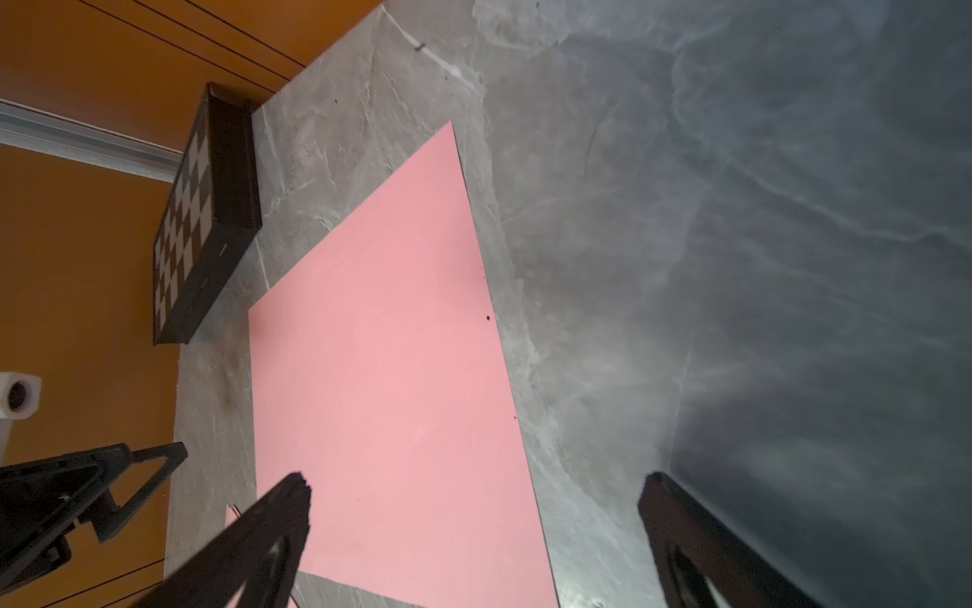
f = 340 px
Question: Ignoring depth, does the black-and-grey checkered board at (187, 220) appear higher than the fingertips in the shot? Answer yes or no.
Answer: Yes.

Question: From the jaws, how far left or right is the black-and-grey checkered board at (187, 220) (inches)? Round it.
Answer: Approximately 13 inches to the left.

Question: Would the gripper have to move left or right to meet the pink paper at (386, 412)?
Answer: Left, judging by the image.

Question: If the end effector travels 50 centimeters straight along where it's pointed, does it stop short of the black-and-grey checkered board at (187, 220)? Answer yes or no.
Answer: no

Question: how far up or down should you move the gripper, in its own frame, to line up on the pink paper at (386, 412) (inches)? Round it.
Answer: The gripper should go 2 inches down.

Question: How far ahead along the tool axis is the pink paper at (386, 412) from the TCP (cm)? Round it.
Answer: Something like 8 centimeters.

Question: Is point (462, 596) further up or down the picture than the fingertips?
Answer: In the picture, point (462, 596) appears further down.

